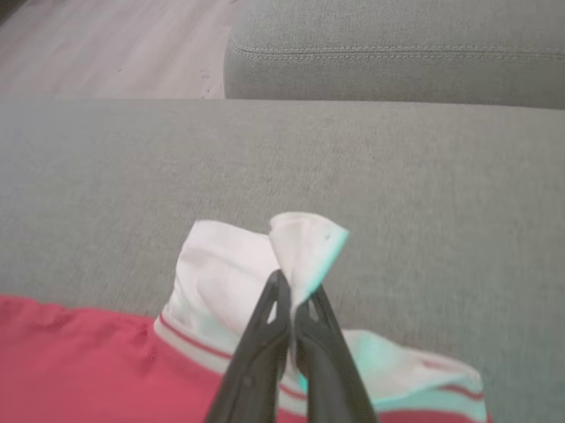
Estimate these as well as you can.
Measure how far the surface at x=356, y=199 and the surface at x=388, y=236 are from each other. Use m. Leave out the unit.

0.032

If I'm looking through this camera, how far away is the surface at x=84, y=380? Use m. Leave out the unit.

0.172

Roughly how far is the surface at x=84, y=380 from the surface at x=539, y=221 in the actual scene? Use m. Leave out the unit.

0.254

